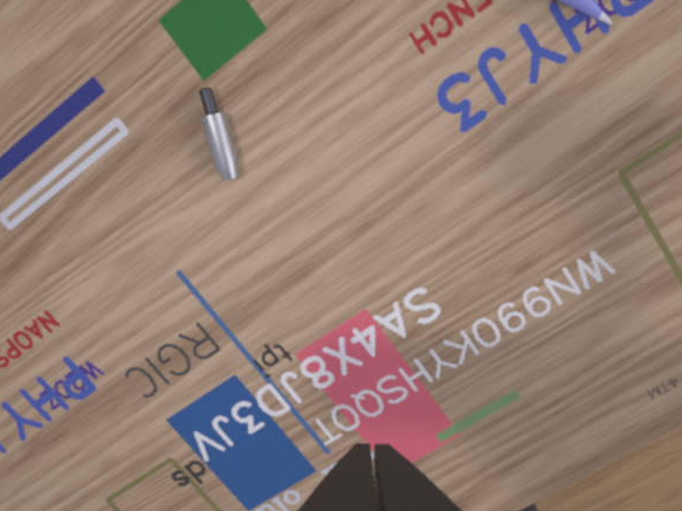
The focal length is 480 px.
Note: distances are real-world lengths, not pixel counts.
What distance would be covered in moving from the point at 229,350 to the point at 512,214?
14.7 cm

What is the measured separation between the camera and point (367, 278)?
225 millimetres

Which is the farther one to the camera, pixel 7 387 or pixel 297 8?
pixel 7 387

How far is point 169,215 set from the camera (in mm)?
218

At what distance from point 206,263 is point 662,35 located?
0.213m

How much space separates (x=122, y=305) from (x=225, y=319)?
0.164 feet

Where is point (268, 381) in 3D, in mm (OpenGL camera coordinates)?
(-36, -63, -241)

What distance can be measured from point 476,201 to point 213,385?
154 mm

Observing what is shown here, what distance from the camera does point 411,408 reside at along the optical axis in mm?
243

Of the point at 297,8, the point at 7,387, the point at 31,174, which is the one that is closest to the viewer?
the point at 297,8

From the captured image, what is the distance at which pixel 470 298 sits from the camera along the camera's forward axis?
0.226 m

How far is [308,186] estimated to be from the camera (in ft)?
0.699

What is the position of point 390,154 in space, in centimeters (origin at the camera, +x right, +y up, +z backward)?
(2.1, 4.3, -20.9)

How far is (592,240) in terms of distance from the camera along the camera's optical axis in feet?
0.713

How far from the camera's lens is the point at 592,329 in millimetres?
229

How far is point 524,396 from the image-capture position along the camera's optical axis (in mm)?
240

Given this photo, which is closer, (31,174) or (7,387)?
(31,174)
